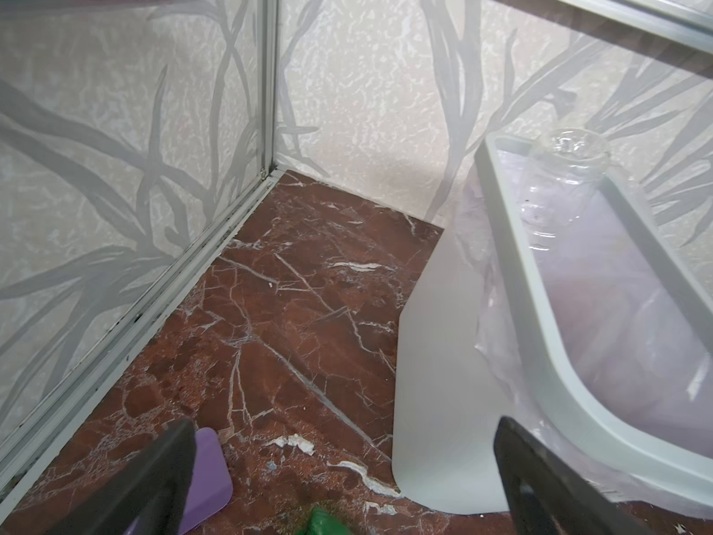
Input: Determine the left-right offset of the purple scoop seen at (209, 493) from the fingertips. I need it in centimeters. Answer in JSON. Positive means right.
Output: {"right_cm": -12.5}
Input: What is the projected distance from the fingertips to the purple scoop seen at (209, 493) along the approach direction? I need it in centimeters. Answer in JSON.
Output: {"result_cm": 10.5}
